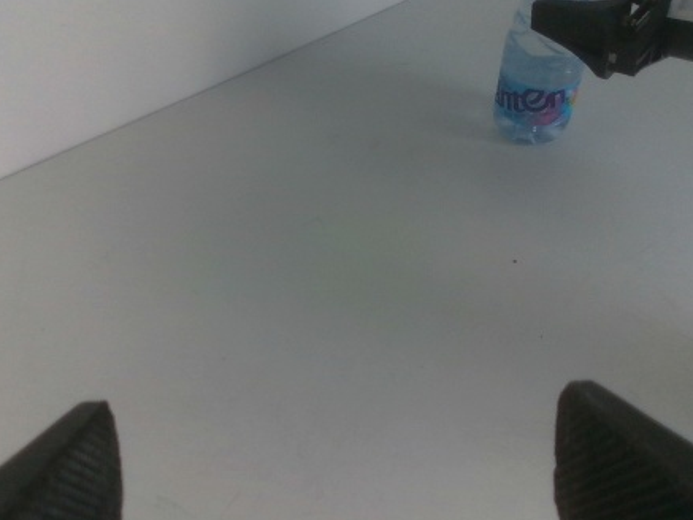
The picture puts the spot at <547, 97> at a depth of 56.7 cm.
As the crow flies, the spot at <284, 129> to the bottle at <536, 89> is 21.7 cm.
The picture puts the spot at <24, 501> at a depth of 8.3 cm.
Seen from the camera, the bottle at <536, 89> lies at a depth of 56.5 cm.
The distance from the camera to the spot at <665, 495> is 8.7 cm.
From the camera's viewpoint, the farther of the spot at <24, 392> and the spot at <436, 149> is the spot at <436, 149>.
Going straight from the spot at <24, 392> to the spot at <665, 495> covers 45.5 cm.
